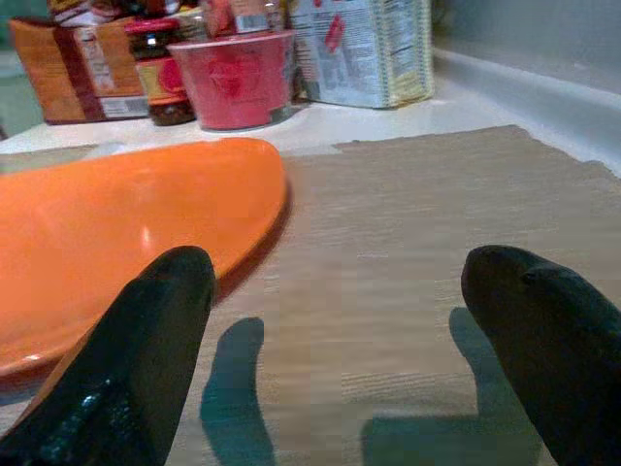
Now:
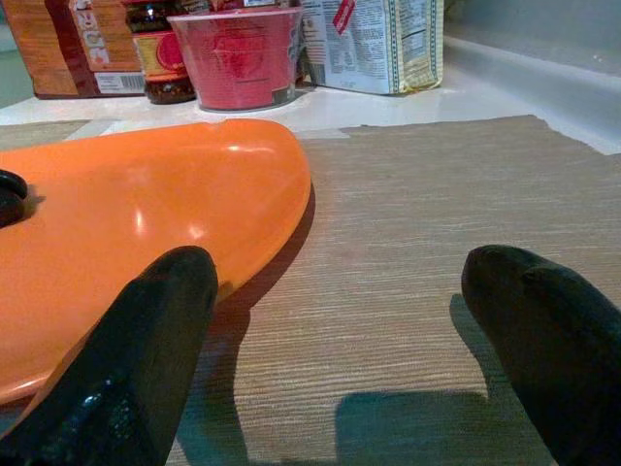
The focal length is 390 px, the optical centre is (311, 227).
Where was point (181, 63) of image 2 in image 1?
[182, 87]
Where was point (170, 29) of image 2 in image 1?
[170, 56]
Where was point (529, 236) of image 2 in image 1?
[505, 242]
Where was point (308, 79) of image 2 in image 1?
[304, 95]
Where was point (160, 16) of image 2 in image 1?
[161, 45]
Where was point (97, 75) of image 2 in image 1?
[103, 100]
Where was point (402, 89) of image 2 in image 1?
[393, 103]
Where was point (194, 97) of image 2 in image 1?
[194, 118]
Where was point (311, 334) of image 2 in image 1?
[303, 339]
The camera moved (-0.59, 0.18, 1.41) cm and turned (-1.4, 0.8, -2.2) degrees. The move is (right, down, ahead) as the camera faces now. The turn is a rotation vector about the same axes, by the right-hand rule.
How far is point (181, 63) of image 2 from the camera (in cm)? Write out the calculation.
In image 1: (182, 87)
Lens distortion: small
With the camera's turn undone = (182, 87) rotated by (1.4, -0.8, 2.2) degrees = (180, 70)
Disparity in y = 70 − 63 = 7 px, too small to triangulate
Estimated depth ≈ 42.1 cm
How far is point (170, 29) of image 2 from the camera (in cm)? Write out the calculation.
In image 1: (170, 56)
Lens distortion: small
With the camera's turn undone = (170, 56) rotated by (1.4, -0.8, 2.2) degrees = (169, 38)
Disparity in y = 38 − 29 = 9 px, too small to triangulate
Estimated depth ≈ 40.2 cm
